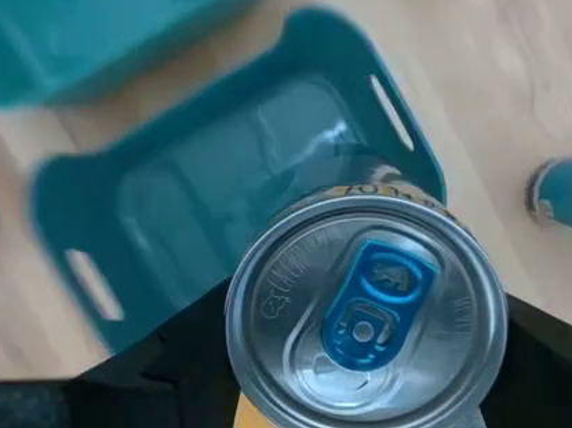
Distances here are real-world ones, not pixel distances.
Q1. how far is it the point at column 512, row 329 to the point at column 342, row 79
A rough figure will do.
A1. 23 centimetres

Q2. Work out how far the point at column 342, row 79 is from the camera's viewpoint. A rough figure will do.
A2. 28 centimetres

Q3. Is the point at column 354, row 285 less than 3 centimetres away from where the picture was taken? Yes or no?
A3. no

